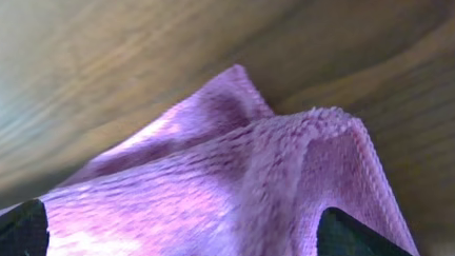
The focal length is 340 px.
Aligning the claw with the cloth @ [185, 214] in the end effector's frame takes 0.2 cm right and 3.4 cm down.
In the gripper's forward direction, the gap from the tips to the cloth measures 4.5 cm.
